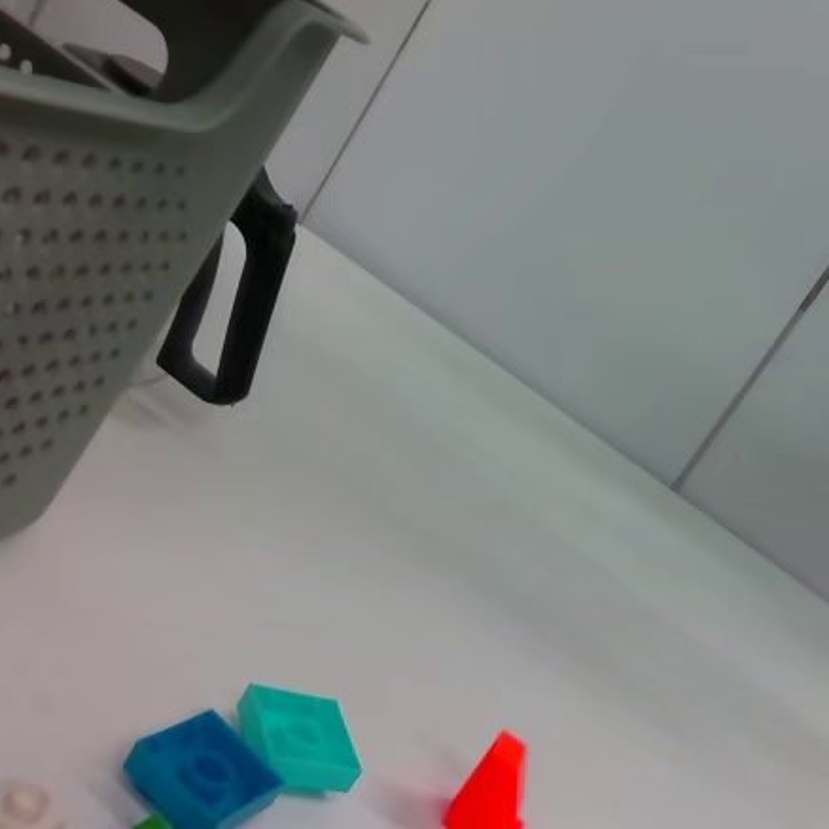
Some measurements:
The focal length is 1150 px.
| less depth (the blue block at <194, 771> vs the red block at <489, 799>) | the blue block |
